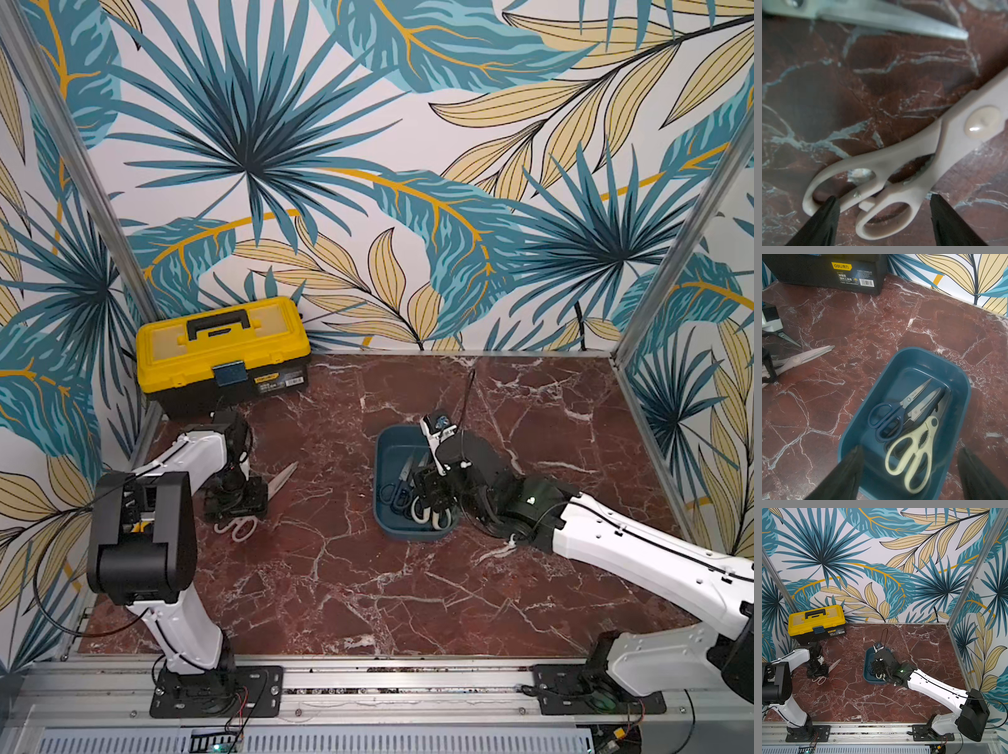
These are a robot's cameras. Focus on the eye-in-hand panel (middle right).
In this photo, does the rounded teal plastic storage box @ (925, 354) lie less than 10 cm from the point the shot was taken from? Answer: No.
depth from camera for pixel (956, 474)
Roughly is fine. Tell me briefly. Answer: Pixel (956, 474) sits about 24 cm away.
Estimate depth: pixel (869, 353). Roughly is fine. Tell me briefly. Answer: Roughly 37 cm.
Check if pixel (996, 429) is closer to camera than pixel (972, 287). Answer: Yes.
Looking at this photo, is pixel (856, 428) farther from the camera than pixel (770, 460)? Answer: No.
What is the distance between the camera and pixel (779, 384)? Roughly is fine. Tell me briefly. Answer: 36 cm, roughly.
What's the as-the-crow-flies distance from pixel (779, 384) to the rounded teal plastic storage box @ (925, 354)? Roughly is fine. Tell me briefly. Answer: approx 33 cm
